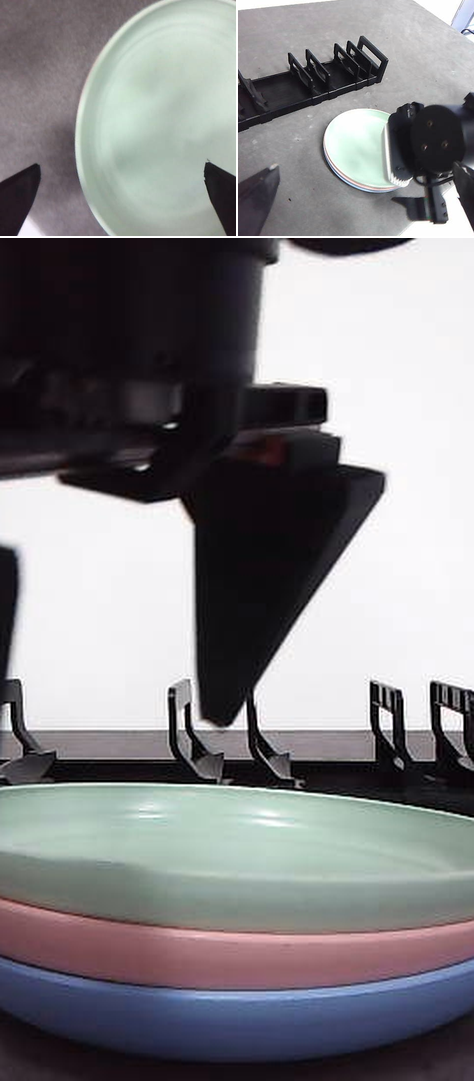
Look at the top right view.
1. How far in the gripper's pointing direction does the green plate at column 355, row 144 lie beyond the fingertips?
33.5 centimetres
